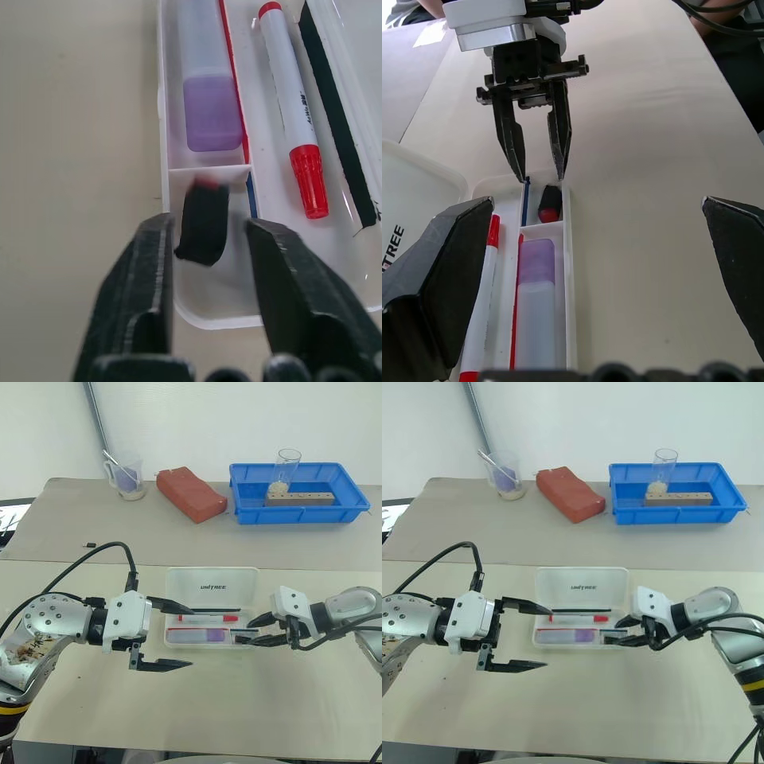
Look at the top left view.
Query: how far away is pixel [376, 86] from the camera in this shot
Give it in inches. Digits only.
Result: 5.5
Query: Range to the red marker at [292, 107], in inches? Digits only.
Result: 5.8
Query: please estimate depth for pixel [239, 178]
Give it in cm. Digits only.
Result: 13.5
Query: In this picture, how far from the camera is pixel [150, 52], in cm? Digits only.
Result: 17.6
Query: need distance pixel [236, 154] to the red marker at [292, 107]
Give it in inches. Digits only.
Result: 1.4
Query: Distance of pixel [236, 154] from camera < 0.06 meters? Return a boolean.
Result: false
